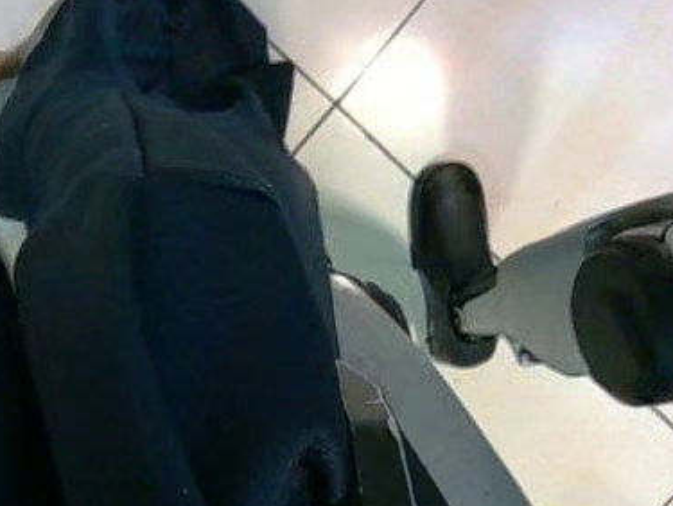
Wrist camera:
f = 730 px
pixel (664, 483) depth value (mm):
828
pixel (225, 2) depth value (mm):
611
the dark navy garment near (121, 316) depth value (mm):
82
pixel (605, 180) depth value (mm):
752
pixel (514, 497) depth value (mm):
164
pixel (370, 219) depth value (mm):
691
